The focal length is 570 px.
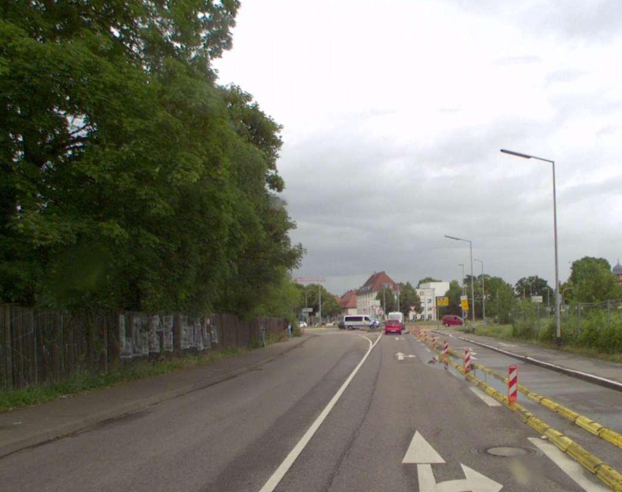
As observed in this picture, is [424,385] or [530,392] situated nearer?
[530,392]

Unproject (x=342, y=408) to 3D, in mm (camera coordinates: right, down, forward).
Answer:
(549, 2664, 9283)

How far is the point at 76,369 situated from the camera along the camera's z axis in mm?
13344

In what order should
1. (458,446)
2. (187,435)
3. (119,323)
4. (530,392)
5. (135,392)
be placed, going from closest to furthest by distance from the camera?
1. (458,446)
2. (187,435)
3. (530,392)
4. (135,392)
5. (119,323)

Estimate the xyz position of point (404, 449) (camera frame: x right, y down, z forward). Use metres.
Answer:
(1.06, 2.23, 6.11)

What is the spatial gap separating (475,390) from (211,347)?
15836 millimetres

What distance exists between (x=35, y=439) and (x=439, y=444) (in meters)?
5.55

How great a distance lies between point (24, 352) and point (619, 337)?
1728 cm

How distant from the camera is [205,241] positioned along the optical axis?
1610cm

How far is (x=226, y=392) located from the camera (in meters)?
12.6

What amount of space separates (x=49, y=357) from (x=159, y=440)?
24.4ft

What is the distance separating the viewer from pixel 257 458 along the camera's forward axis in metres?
6.14

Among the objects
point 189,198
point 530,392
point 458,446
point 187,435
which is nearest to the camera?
point 458,446

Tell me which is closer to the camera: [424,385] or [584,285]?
[424,385]

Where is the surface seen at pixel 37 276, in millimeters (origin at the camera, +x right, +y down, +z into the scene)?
(-5055, 624, 11507)

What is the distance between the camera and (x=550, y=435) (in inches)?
261

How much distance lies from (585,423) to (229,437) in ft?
15.9

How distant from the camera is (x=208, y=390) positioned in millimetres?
13056

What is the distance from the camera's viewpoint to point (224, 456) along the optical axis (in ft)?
20.5

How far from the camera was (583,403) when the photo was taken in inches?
360

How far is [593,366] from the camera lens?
46.6 ft

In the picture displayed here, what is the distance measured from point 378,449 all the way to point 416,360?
45.9ft

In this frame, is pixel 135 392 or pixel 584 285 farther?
pixel 584 285
